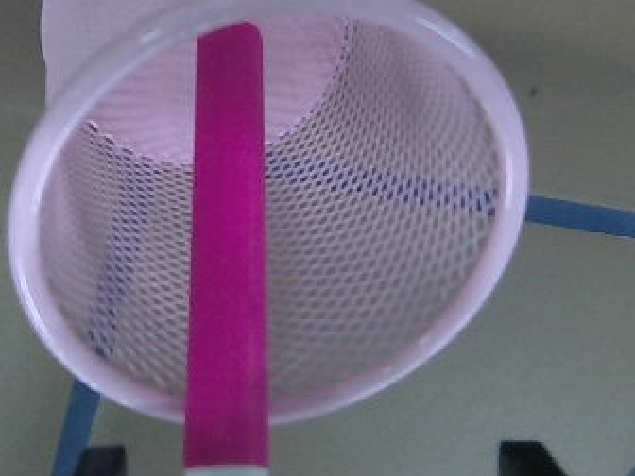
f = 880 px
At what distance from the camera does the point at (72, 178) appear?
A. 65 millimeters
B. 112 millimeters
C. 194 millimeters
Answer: C.
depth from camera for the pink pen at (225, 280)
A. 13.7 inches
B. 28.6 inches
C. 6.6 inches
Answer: C.
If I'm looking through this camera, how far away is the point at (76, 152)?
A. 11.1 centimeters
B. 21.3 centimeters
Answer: B.
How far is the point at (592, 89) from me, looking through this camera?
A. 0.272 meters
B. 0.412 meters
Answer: A.
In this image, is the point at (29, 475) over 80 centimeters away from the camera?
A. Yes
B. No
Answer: B.
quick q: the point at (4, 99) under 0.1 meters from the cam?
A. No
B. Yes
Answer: A.
